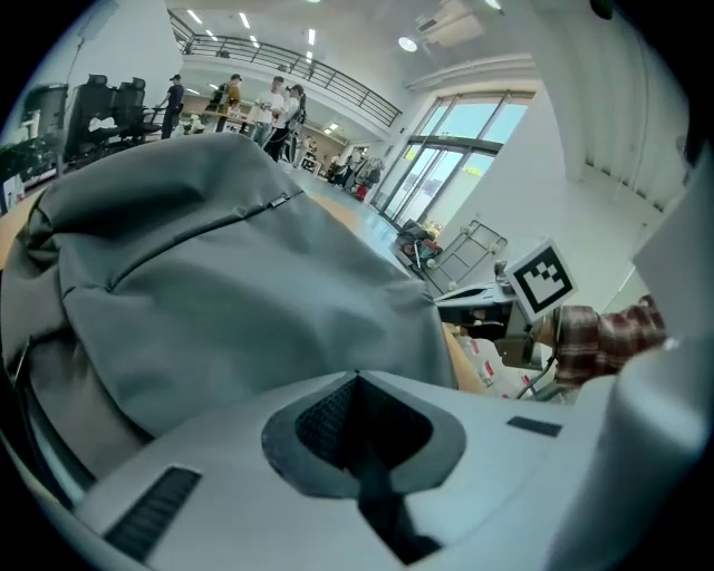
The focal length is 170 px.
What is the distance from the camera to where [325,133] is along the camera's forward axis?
16.730 ft

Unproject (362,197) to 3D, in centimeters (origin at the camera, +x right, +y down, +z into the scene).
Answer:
(23.3, -292.0, 511.0)

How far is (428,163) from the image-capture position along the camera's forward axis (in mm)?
3459

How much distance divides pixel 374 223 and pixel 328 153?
489.3 centimetres

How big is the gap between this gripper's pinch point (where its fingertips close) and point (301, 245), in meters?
0.123

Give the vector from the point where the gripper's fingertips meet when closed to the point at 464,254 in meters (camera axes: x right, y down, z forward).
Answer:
(1.527, -0.503, 1.973)

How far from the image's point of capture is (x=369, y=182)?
15.774 ft

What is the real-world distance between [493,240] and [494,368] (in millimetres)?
1595

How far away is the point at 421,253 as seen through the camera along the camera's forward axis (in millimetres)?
2438

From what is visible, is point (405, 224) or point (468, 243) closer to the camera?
point (468, 243)

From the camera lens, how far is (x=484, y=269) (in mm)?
1832

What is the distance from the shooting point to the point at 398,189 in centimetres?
428.8

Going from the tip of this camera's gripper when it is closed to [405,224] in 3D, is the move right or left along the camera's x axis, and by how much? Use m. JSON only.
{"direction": "right", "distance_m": 0.974}

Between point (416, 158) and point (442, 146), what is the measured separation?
2.711ft

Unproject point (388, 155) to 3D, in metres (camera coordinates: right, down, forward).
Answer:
(1.062, -4.127, 4.418)

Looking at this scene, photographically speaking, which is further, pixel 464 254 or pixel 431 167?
pixel 431 167

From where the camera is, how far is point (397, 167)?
4495 millimetres

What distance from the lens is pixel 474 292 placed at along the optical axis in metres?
0.222

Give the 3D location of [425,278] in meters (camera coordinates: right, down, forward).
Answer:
(1.040, -0.127, 2.357)

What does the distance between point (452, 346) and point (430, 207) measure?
12.523ft

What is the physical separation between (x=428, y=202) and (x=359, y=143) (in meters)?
4.271

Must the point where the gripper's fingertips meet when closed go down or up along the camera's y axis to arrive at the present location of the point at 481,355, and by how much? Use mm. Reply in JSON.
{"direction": "down", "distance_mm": 766}

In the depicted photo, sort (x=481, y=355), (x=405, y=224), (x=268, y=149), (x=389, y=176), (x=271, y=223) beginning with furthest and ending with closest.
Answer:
(x=389, y=176) > (x=405, y=224) > (x=268, y=149) > (x=481, y=355) > (x=271, y=223)

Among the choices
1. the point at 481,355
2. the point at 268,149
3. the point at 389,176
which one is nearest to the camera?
the point at 481,355

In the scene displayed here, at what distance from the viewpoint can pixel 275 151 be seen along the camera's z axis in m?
2.099

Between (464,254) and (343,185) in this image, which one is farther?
(343,185)

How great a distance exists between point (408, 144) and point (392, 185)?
5.120 ft
